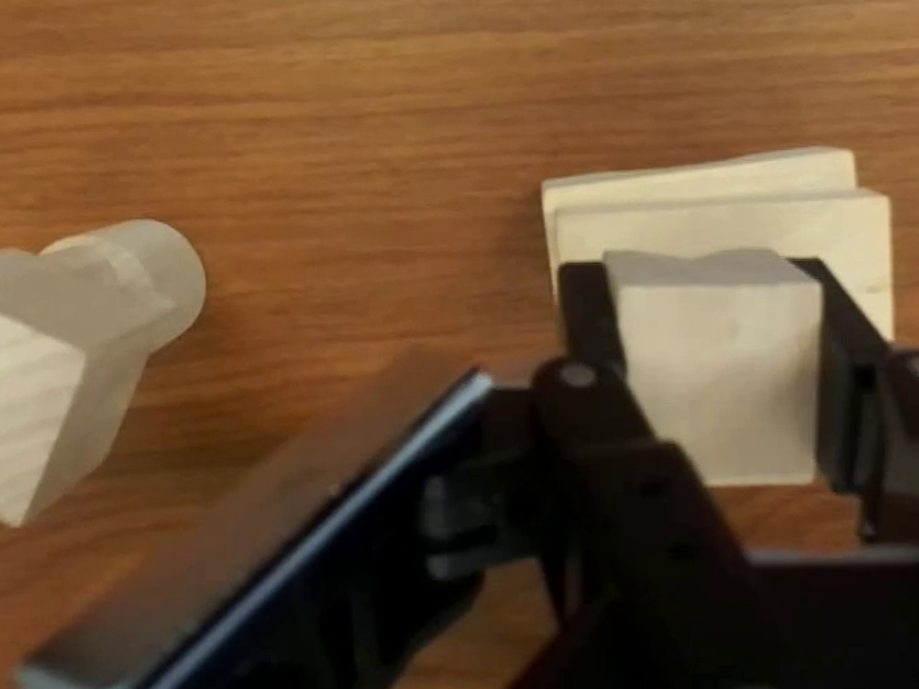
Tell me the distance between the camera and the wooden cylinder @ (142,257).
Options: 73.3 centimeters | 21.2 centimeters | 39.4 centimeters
21.2 centimeters
